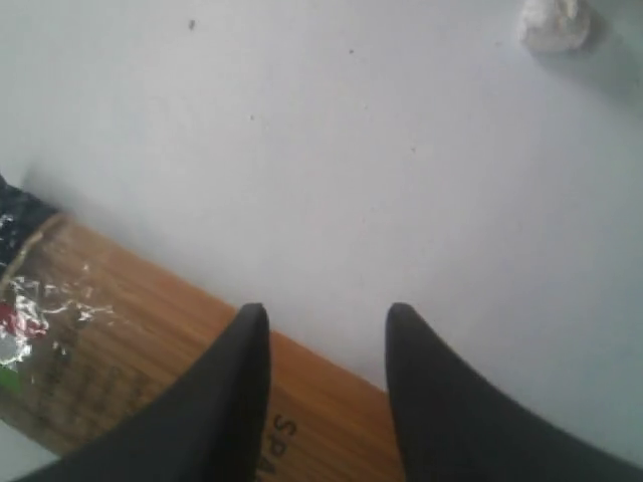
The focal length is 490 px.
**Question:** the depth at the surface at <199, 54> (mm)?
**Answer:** 178 millimetres

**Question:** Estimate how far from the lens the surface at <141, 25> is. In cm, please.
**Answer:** 18.1 centimetres

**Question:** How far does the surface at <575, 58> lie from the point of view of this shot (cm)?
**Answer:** 15.1 centimetres

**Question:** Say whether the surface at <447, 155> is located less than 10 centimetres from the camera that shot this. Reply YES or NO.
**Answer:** NO

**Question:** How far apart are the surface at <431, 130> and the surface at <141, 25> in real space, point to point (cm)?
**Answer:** 11.1 centimetres

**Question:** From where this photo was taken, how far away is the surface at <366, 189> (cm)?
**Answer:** 17.0 centimetres

